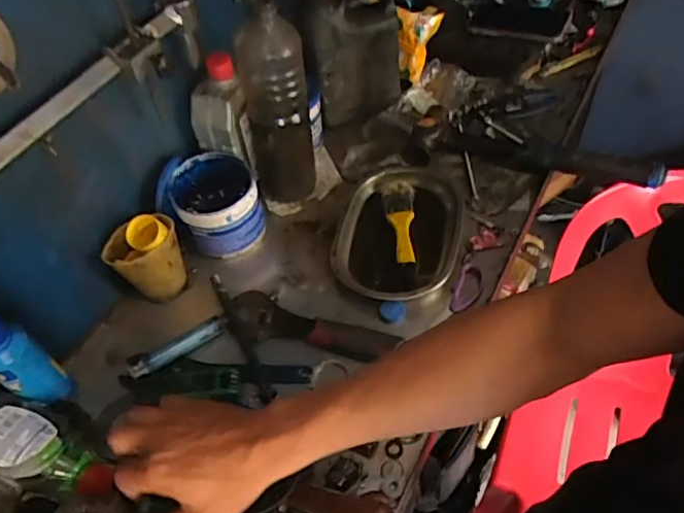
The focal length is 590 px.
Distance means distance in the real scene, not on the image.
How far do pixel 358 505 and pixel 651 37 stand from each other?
3.280 feet

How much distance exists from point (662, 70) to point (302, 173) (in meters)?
0.78

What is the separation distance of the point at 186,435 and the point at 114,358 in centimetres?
29.0

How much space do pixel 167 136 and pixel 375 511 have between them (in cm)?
50.0

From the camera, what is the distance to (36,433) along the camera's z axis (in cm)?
58.3

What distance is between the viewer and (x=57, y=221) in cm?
64.1

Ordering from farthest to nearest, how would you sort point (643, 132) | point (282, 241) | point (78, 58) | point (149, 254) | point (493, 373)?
point (643, 132)
point (282, 241)
point (149, 254)
point (78, 58)
point (493, 373)

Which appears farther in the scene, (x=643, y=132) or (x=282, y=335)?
(x=643, y=132)

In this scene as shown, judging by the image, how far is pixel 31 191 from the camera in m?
0.59

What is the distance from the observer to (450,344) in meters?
0.42

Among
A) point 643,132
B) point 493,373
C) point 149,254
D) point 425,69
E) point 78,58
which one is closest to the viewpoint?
point 493,373

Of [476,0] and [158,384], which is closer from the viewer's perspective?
[158,384]

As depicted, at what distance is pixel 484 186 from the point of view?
79.2 cm

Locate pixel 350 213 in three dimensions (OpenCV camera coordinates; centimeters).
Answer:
(1.5, -5.7, 81.2)

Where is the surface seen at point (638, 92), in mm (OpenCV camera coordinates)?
(598, -329, 1157)

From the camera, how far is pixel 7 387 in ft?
1.99

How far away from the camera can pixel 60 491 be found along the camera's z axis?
57.2cm

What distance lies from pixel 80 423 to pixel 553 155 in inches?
26.15

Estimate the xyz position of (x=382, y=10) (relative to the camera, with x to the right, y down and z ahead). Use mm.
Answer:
(59, -331, 821)

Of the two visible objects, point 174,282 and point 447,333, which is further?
point 174,282

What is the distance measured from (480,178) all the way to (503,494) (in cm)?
54.5

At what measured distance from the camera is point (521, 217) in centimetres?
77.1

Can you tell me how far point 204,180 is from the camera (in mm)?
786
